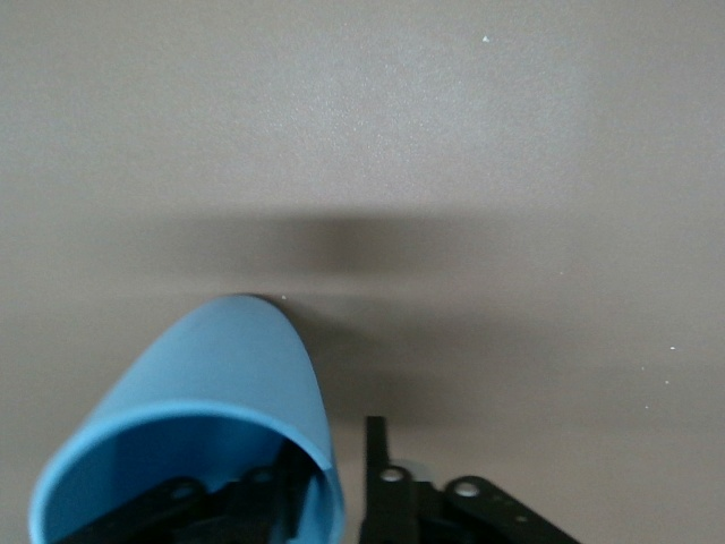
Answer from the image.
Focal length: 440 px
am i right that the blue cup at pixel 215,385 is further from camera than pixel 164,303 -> No.
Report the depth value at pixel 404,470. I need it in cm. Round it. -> 12
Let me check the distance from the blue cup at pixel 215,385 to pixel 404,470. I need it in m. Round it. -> 0.06
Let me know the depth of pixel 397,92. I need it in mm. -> 185
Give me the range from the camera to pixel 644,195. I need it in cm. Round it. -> 20
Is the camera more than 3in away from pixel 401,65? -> Yes.
